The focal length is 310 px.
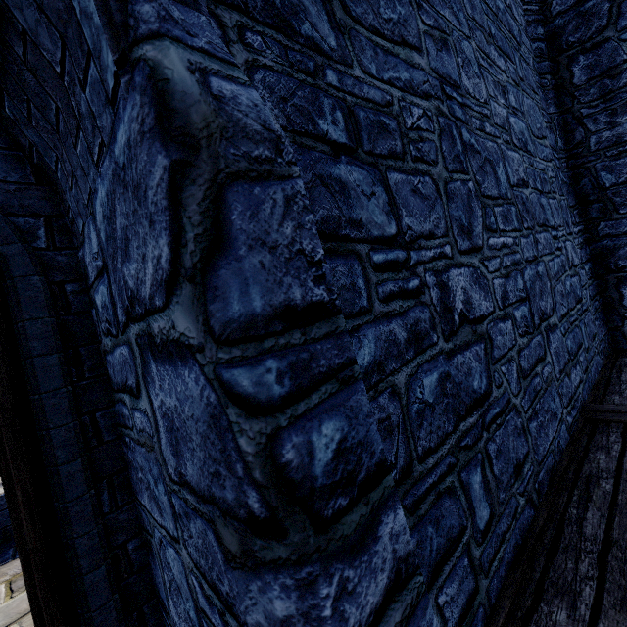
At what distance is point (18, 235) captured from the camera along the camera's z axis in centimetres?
159

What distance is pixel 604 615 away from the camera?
1.46 meters

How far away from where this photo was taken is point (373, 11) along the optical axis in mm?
1785

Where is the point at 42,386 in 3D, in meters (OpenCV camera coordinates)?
(-1.33, 0.36, 1.54)

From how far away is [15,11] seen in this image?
105 centimetres

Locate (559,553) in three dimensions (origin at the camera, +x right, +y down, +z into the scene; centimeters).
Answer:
(143, 139, 182)

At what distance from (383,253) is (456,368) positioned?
31.2 inches

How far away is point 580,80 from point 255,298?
698 centimetres

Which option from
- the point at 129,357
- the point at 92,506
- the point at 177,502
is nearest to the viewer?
the point at 177,502

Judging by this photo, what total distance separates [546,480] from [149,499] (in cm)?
268

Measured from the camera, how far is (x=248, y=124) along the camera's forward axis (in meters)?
0.78

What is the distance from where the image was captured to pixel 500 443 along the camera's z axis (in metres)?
1.94

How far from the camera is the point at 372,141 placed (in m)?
1.56

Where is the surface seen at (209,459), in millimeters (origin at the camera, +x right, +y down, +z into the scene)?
(-265, 371, 795)

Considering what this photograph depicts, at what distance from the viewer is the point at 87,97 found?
39.4 inches

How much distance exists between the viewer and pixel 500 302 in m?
2.32

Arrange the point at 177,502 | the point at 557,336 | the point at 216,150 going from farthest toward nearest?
the point at 557,336 > the point at 177,502 > the point at 216,150

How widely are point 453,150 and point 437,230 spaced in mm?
783

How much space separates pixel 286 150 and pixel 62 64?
922 millimetres

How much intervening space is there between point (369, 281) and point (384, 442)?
0.67 metres

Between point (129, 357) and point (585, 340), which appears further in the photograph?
point (585, 340)

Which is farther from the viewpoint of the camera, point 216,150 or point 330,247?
point 330,247

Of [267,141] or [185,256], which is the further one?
[267,141]
